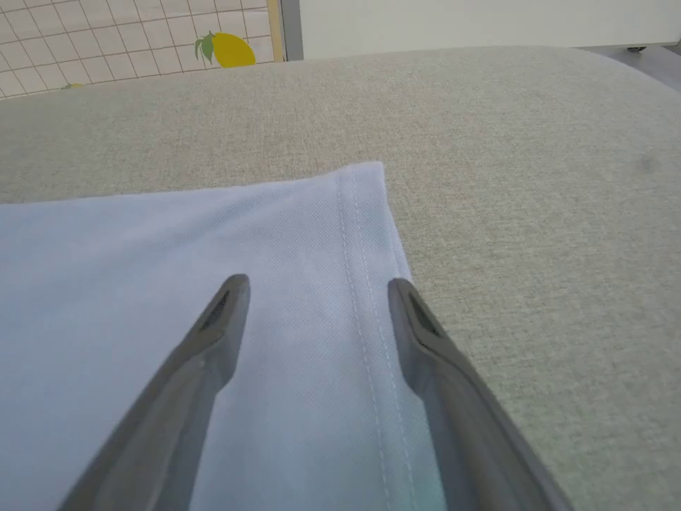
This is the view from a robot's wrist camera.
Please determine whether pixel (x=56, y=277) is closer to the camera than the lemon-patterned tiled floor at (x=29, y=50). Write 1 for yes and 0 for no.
1
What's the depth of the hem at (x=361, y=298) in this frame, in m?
about 0.121 meters
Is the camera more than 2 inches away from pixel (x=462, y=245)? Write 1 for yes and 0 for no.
1
